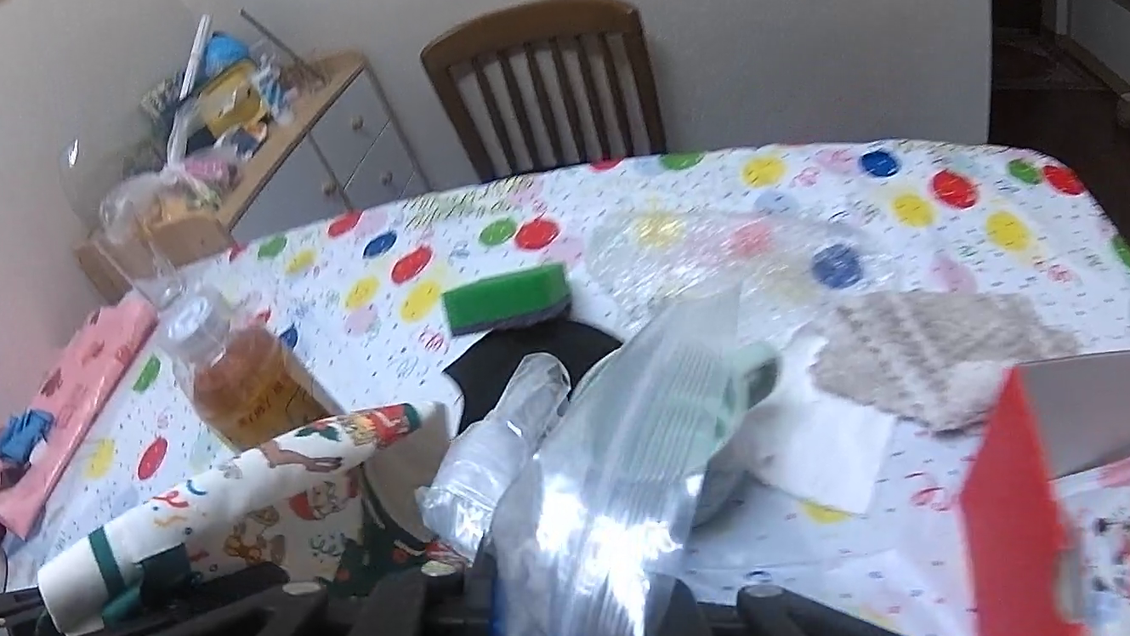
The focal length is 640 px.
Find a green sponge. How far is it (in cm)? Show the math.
Location: (521, 298)
Endpoints: (446, 315), (569, 288)
Span in the image = sqrt((569 - 446)^2 + (315 - 288)^2) = 126 px
True span: about 8.0 cm
Distance from the camera = focal length * true span / span in the image = 640 * 8.0 / 126 = 40.6 cm
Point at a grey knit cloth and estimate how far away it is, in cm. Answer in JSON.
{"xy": [932, 359], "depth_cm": 32.2}
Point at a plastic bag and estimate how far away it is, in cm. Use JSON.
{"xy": [791, 267], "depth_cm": 42.1}
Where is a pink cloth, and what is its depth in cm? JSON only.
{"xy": [96, 359], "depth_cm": 68.8}
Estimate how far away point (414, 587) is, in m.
0.100
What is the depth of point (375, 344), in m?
0.521
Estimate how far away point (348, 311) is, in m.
0.567
